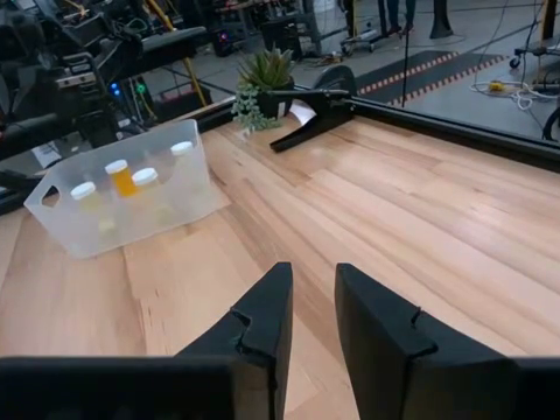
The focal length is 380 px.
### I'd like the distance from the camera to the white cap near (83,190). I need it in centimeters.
about 42.1 cm

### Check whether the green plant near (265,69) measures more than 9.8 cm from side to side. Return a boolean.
false

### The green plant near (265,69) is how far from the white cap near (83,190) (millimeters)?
about 357 mm

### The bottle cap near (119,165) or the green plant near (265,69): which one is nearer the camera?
the bottle cap

